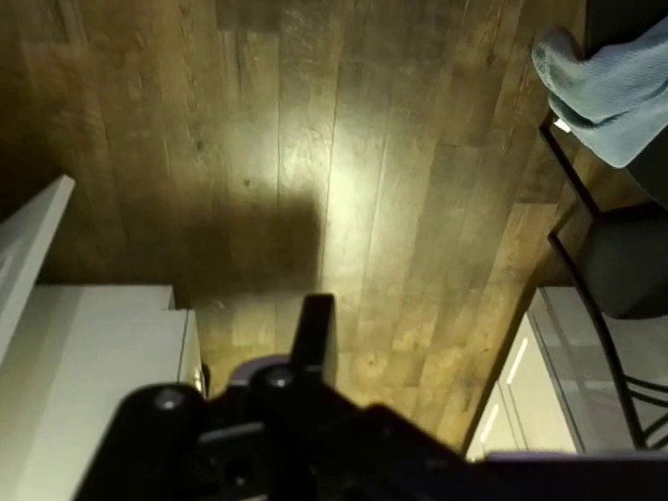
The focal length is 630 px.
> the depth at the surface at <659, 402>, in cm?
Approximately 165.0 cm
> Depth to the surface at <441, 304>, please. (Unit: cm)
Approximately 232.0 cm
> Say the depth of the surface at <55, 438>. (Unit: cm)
Approximately 178.7 cm
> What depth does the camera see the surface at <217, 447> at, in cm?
Approximately 11.1 cm
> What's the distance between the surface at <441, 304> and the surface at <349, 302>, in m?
Approximately 0.349 m
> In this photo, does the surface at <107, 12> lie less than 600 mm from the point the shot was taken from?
No
